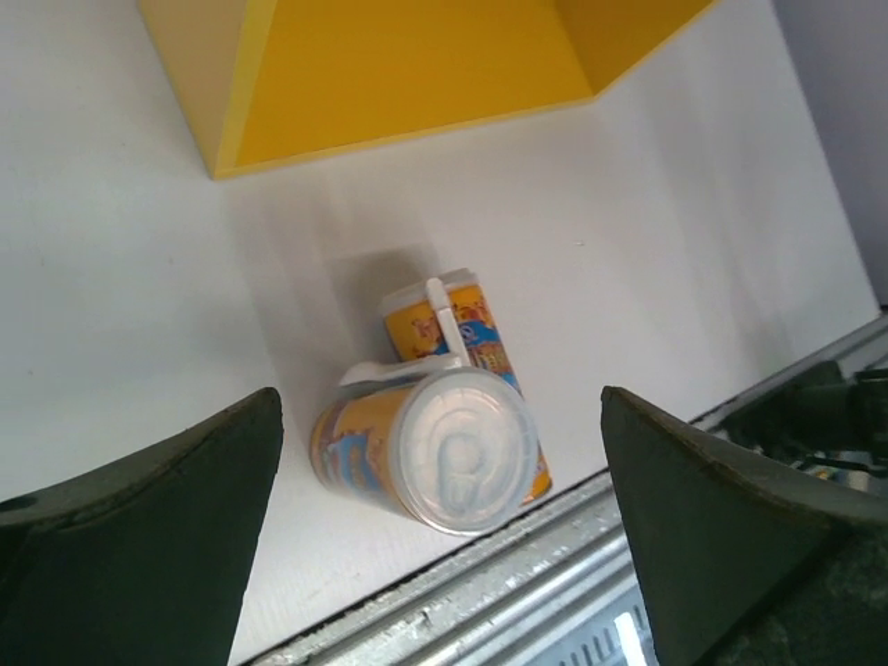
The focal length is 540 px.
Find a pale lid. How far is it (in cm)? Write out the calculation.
Position in the image: (464, 437)
Endpoints: (464, 368), (464, 534)
Apparent size = 534 − 368 = 166 px
Physical size ≈ 6.5 cm
Depth = focal length × physical size ÷ apparent size = 540 × 6.5 ÷ 166 = 21.1 cm
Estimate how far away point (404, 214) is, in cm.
38.2
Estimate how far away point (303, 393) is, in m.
0.330
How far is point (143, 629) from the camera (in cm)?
8.3
